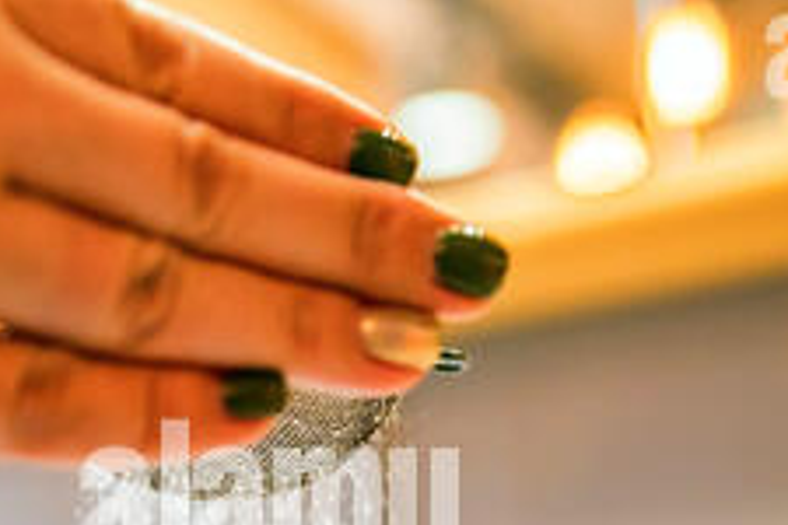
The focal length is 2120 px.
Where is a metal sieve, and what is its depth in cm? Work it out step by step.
Pixel: (295, 439)
Edge pixels: (155, 488), (397, 404)
Apparent size = sqrt((397 - 155)^2 + (488 - 404)^2) = 256 px
Real size ≈ 4.3 cm
Depth = focal length * real size / apparent size = 2120 * 4.3 / 256 = 35.6 cm
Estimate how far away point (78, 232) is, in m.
0.28
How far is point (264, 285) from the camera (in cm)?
29.5
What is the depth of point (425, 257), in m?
0.30
